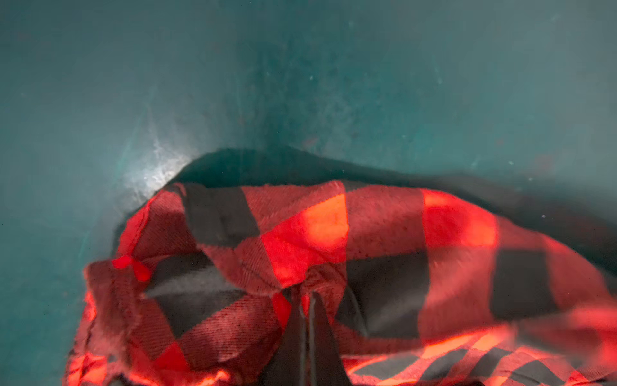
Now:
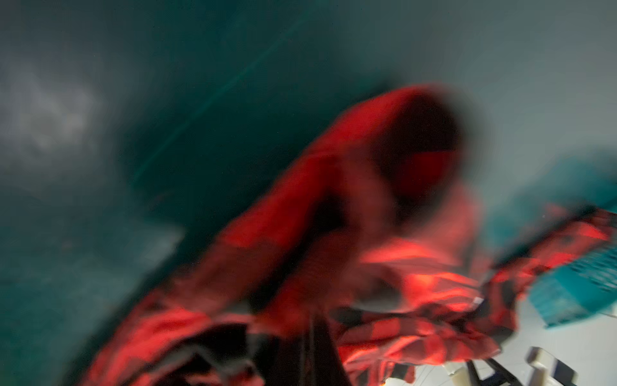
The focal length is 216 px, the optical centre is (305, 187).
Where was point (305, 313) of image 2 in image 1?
moved
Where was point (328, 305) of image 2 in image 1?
moved
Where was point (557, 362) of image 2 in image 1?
out of view
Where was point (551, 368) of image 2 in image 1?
out of view
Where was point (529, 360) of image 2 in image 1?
out of view
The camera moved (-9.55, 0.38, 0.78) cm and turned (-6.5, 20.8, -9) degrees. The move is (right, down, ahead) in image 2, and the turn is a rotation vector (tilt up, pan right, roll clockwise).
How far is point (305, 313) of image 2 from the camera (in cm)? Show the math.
In image 1: it moved, so can't triangulate
Depth by eye ≈ 8.0 cm
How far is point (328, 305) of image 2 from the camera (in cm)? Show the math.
In image 1: it moved, so can't triangulate
Depth by eye ≈ 8.2 cm
